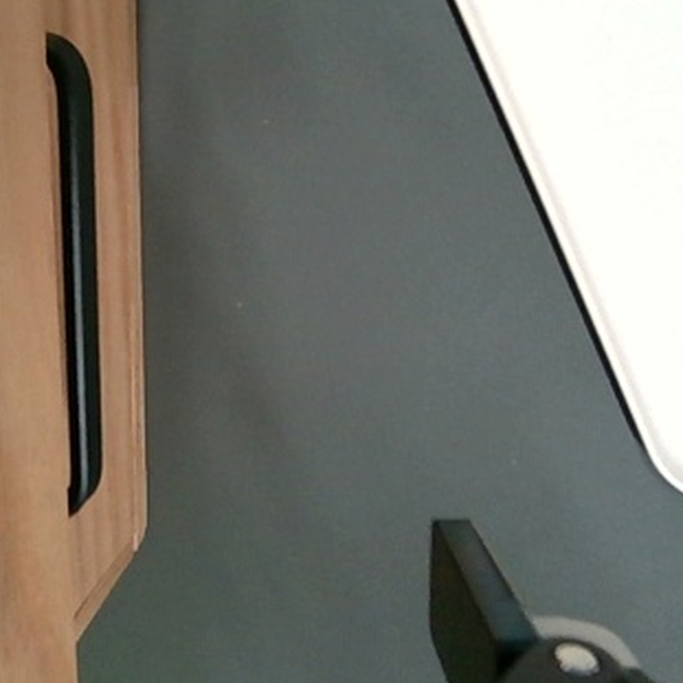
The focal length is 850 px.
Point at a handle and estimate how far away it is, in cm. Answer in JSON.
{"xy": [66, 60], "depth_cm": 26.5}
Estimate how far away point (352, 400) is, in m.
0.403
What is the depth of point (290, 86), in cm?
37.5
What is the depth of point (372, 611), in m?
0.428
